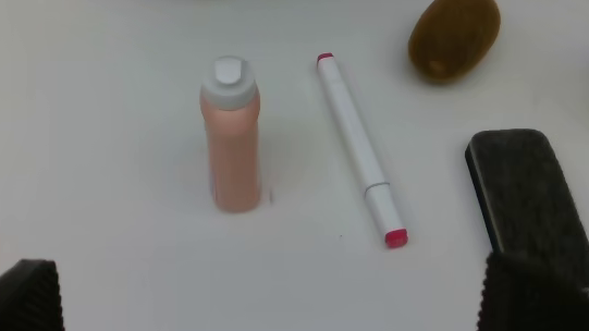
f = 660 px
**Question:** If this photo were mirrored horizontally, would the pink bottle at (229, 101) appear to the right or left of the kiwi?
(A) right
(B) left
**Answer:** A

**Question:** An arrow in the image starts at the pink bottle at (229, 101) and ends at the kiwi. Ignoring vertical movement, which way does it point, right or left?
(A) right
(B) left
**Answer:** A

